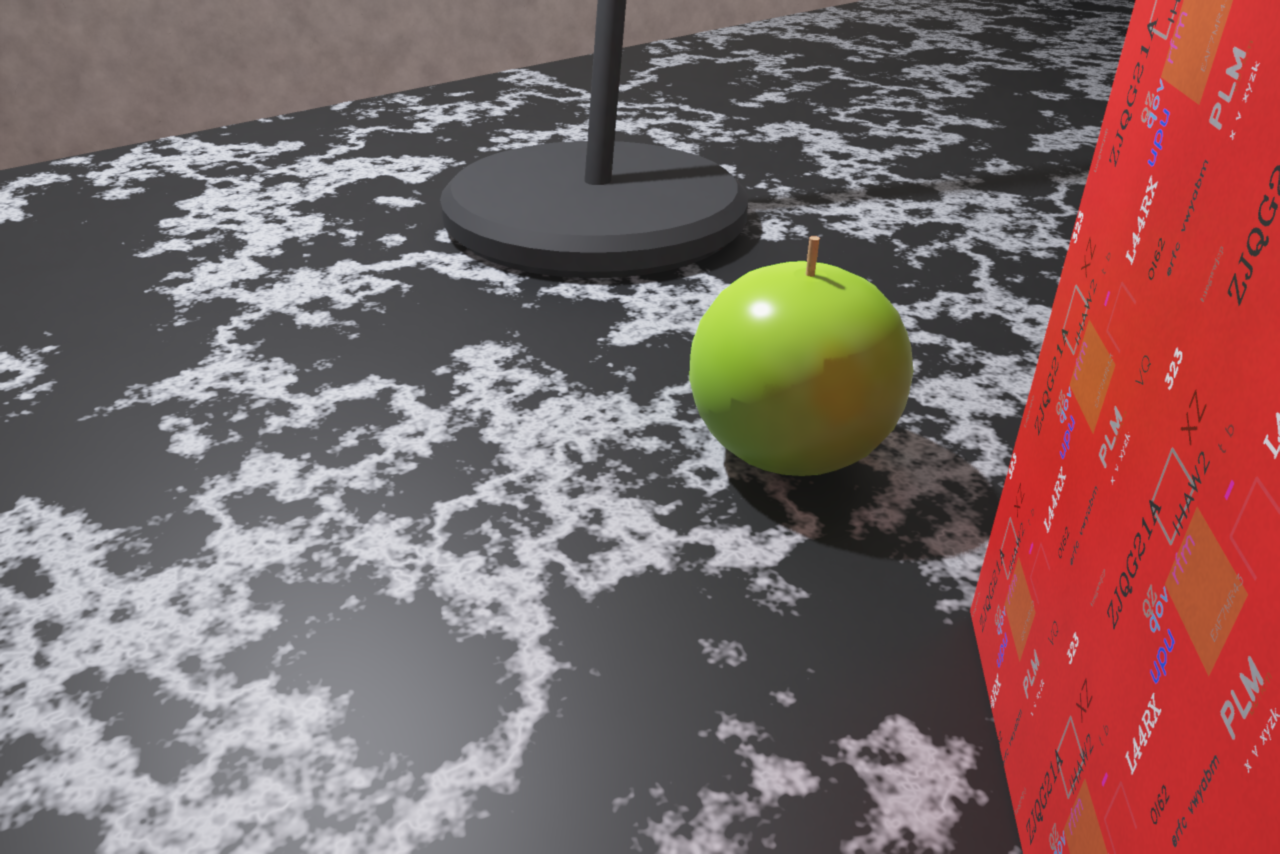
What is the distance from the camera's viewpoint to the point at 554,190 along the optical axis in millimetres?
417

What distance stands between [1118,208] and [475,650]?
15.4cm

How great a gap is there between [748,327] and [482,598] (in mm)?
94

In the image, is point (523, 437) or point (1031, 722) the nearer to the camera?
point (1031, 722)

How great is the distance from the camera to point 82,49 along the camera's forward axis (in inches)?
80.79

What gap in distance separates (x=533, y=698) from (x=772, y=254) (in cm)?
25.5

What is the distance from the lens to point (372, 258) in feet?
1.30

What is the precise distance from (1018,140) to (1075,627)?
46.8cm

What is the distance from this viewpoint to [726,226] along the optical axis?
0.40 metres

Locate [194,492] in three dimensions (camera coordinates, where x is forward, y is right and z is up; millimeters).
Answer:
(261, -121, -18)

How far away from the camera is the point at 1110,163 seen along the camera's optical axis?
0.521ft

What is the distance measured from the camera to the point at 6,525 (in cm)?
24.8

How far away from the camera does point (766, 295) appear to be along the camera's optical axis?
246 millimetres

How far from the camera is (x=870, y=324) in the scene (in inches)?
9.53

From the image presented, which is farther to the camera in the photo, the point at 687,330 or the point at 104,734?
the point at 687,330

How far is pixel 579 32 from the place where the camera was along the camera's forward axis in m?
2.37

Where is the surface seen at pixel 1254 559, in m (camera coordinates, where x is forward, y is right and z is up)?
(0.105, 0.067, -0.014)

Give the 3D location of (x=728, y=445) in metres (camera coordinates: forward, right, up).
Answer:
(0.260, 0.024, -0.005)

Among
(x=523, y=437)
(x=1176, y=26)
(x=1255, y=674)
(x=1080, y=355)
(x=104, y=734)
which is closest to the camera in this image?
(x=1255, y=674)

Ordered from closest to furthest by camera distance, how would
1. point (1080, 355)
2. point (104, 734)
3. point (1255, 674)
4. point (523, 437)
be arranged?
1. point (1255, 674)
2. point (1080, 355)
3. point (104, 734)
4. point (523, 437)

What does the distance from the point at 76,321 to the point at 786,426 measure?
26.4cm

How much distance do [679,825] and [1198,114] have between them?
14.3cm

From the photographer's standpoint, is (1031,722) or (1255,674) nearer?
(1255,674)
